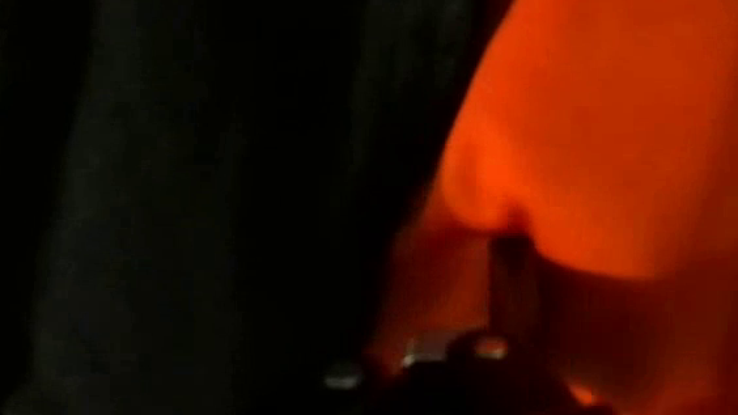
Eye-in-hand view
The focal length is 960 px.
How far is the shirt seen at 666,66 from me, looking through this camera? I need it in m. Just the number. 0.145
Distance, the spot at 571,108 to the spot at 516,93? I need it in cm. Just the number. 0.9
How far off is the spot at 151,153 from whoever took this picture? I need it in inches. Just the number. 6.3
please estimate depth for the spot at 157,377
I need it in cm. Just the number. 16.2
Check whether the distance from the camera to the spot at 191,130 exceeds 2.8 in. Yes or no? Yes.
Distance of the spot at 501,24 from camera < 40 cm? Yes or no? Yes.
